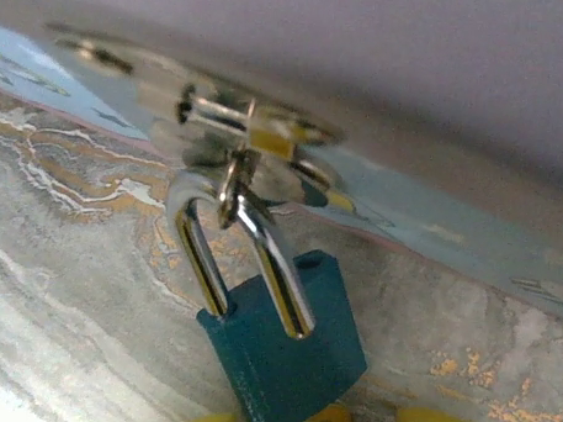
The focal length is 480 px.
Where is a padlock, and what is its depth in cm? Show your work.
Pixel: (290, 368)
Edge pixels: (197, 319), (325, 254)
Apparent span = sqrt((325 - 197)^2 + (319 - 254)^2) = 144 px
Real span: about 2.5 cm
Depth = focal length * real span / apparent span = 480 * 2.5 / 144 = 8.3 cm
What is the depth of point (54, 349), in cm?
9.8
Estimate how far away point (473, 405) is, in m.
0.10
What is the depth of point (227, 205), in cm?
6.1
